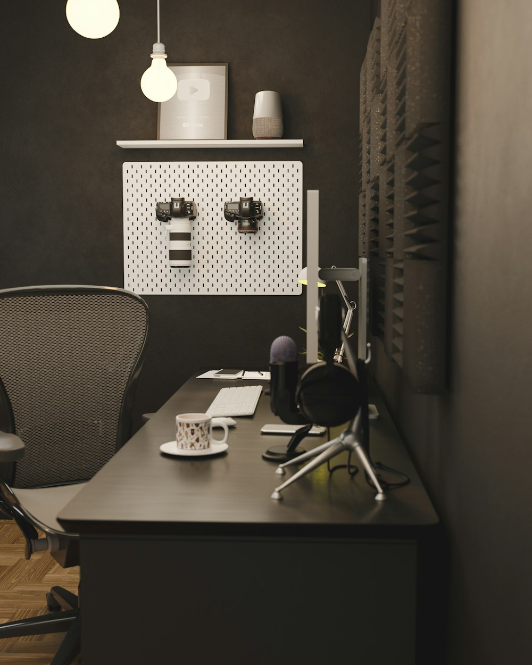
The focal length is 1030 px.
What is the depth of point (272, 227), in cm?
378.1
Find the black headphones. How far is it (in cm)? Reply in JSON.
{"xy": [329, 377], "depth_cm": 181.4}
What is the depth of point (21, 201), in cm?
388.1
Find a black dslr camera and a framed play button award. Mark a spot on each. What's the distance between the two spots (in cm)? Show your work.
Black dslr camera: pixel (177, 230), depth ≈ 373.2 cm
Framed play button award: pixel (196, 104), depth ≈ 375.6 cm
Offset in the image plane ≈ 46.9 cm
Depth offset = 375.6 - 373.2 = 2.4 cm
Distance = √(offset in the image plane² + depth offset²) = √(46.9² + 2.4²) = 47.0 cm
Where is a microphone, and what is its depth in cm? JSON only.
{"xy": [284, 380], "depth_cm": 202.2}
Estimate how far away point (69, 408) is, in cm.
275.5
